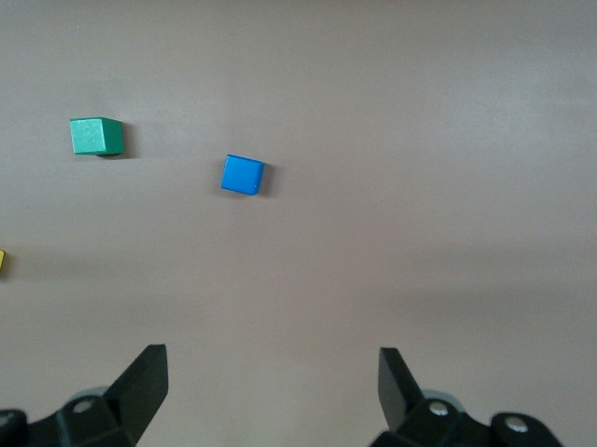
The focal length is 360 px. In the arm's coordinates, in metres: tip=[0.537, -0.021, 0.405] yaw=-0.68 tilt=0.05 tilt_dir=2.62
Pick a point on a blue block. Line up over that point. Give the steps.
Blue block: pixel (243, 172)
Where the gripper would land: (305, 230)
Offset right in the image ≈ -0.084 m
Offset up in the image ≈ 0.090 m
Image right, in the arm's axes = (cos(yaw), sin(yaw)) = (cos(-0.68), sin(-0.68)) = (0.778, -0.629)
Image up, in the arm's axes = (-sin(yaw), cos(yaw)) = (0.629, 0.778)
Move = offset right × image right + offset up × image up = -0.084 × (0.778, -0.629) + 0.090 × (0.629, 0.778) = (-0.009, 0.123) m
Target = tip + move = (0.537, -0.021) + (-0.009, 0.123) = (0.528, 0.102) m
Length of the move = √((-0.009)² + 0.123²) = 0.123 m
Already lined up (within 0.02 m)? 0.123 ≥ 0.02, so no
